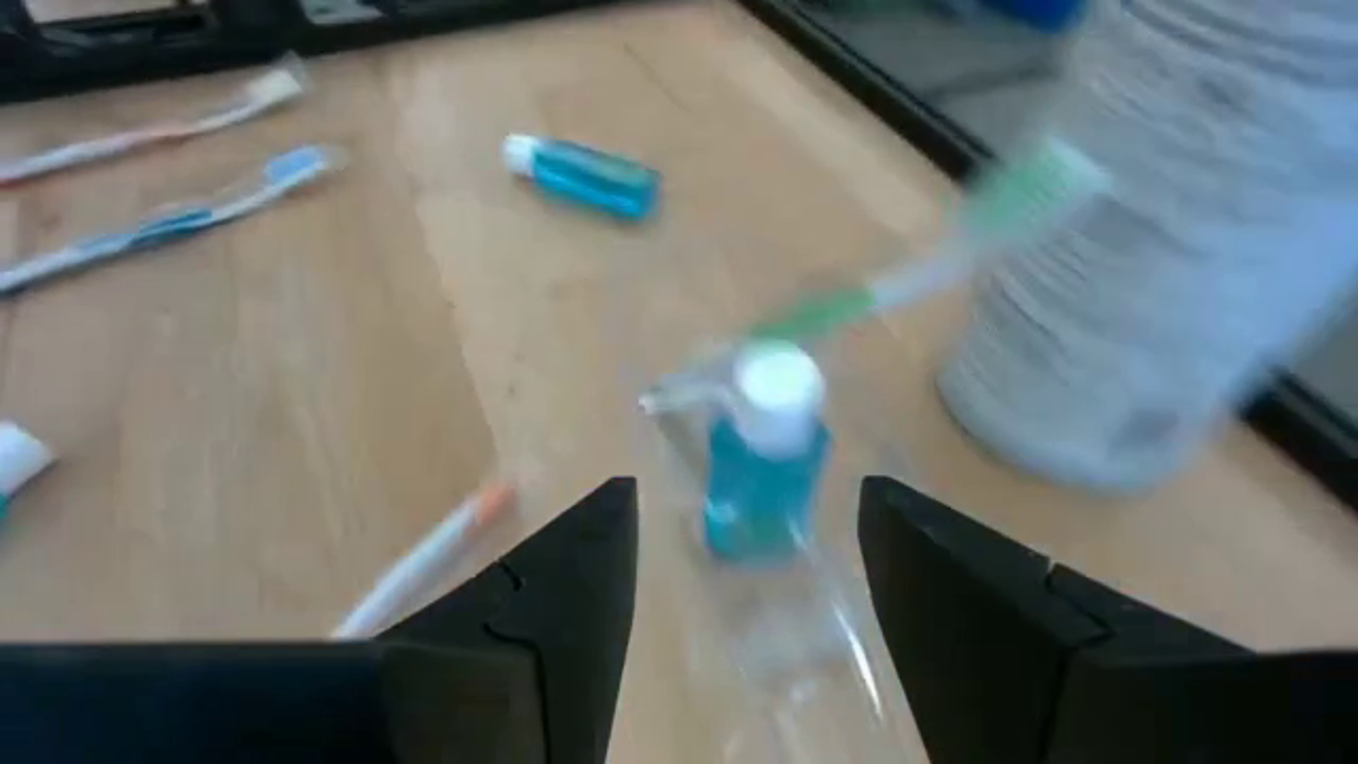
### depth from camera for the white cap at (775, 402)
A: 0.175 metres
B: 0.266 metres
A

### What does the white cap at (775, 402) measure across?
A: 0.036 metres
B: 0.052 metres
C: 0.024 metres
C

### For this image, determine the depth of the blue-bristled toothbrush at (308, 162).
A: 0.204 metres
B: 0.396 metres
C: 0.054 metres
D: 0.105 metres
B

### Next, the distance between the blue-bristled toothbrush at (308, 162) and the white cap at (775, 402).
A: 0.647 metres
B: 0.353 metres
B

